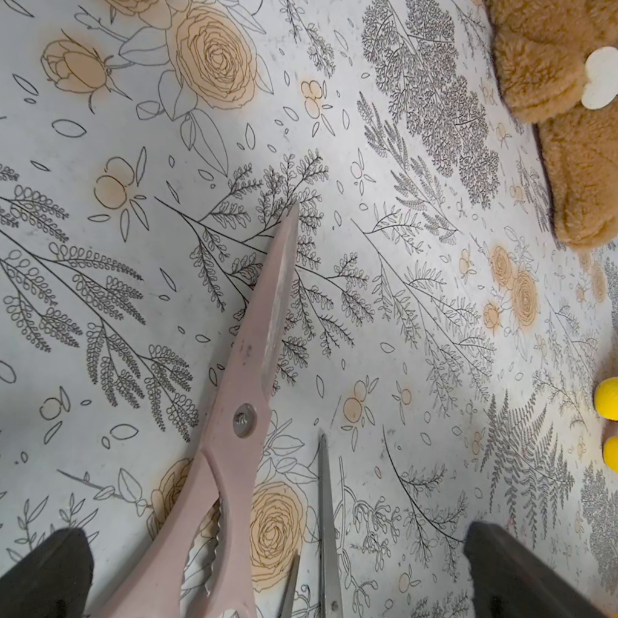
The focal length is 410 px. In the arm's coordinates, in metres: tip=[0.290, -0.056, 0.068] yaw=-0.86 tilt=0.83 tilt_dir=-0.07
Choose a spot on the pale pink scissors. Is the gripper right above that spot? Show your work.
Pale pink scissors: pixel (143, 603)
Spot straight below the gripper: (164, 479)
Offset right in the image ~ -0.009 m
Offset up in the image ~ -0.032 m
Image right, in the arm's axes = (cos(yaw), sin(yaw)) = (cos(-0.86), sin(-0.86)) = (0.652, -0.758)
Image up, in the arm's axes = (-sin(yaw), cos(yaw)) = (0.758, 0.652)
Move = offset right * image right + offset up * image up = -0.009 * (0.652, -0.758) + (-0.032) * (0.758, 0.652) = (-0.030, -0.014) m
Goal = tip + move = (0.290, -0.056) + (-0.030, -0.014) = (0.260, -0.070) m
Length of the move = sqrt((-0.030)**2 + (-0.014)**2) = 0.033 m
Lined up (within 0.02 m)? 0.033 >= 0.02, so no
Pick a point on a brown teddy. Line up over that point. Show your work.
Brown teddy: pixel (575, 0)
Spot straight below the gripper: (164, 479)
Offset right in the image ~ 0.245 m
Offset up in the image ~ 0.249 m
Image right, in the arm's axes = (cos(yaw), sin(yaw)) = (cos(-0.86), sin(-0.86)) = (0.652, -0.758)
Image up, in the arm's axes = (-sin(yaw), cos(yaw)) = (0.758, 0.652)
Move = offset right * image right + offset up * image up = 0.245 * (0.652, -0.758) + 0.249 * (0.758, 0.652) = (0.348, -0.023) m
Goal = tip + move = (0.290, -0.056) + (0.348, -0.023) = (0.638, -0.079) m
Length of the move = sqrt(0.348**2 + (-0.023)**2) = 0.349 m
Lined up to begin with (within 0.02 m)? 0.349 >= 0.02, so no
